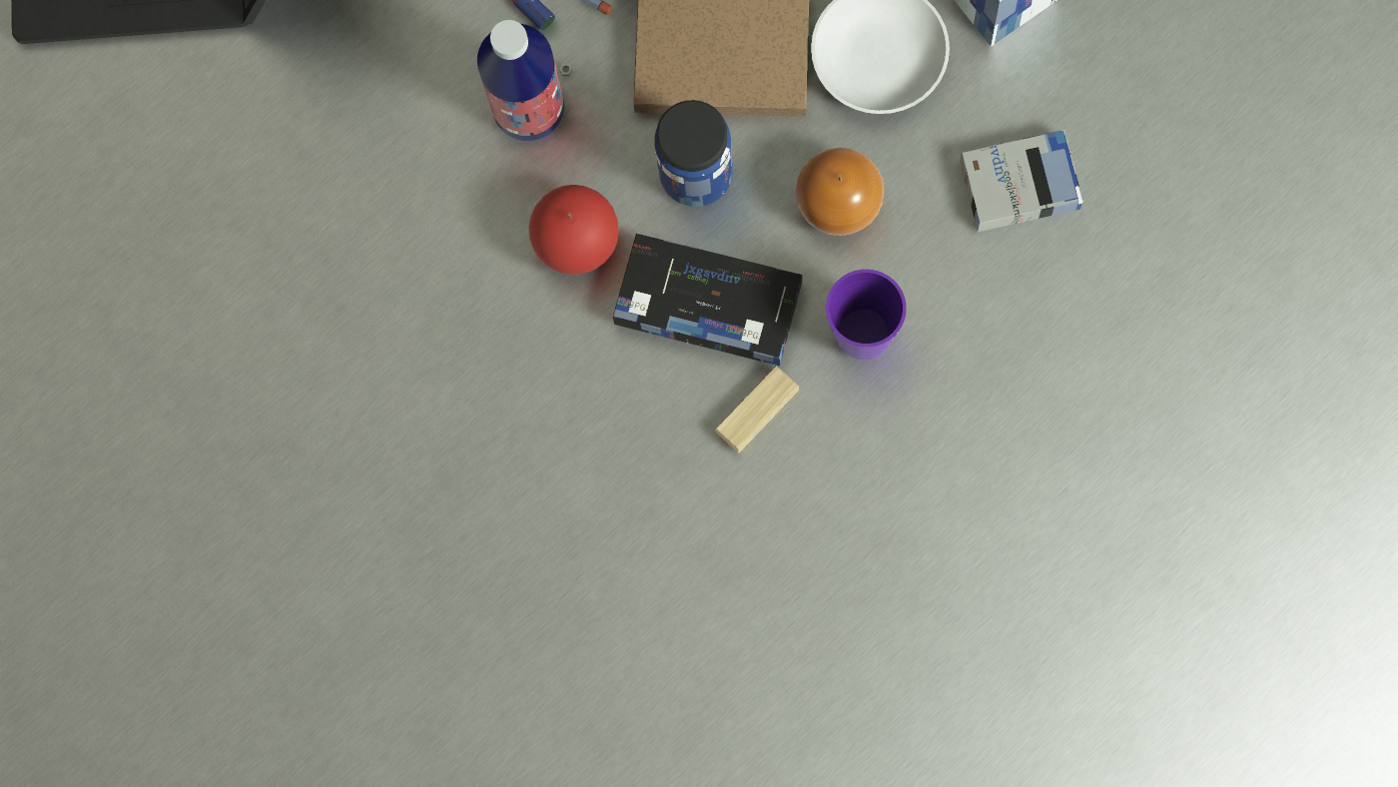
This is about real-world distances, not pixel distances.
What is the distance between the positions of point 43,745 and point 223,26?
0.649 m

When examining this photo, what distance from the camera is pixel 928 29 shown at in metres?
2.562

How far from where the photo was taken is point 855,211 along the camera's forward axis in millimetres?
2480

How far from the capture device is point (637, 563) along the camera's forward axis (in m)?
2.480

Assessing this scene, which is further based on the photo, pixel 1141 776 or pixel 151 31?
pixel 151 31

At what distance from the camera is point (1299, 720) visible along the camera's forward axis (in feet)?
7.982

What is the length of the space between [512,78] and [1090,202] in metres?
0.517

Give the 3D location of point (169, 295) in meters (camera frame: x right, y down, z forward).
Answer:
(-0.462, -0.086, 2.546)

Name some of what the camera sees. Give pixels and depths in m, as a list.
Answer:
- cup (865, 312): 2.518 m
- block (757, 408): 2.488 m

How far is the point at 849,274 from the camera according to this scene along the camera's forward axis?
2.439 m

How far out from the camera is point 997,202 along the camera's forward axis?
251.2cm

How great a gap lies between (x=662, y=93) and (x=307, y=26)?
1.074ft

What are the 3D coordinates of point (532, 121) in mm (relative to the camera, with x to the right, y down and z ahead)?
(-143, -235, 2516)

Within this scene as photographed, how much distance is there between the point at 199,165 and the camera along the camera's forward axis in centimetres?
257.1

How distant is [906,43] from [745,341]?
0.310 meters

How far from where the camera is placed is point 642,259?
2510 millimetres
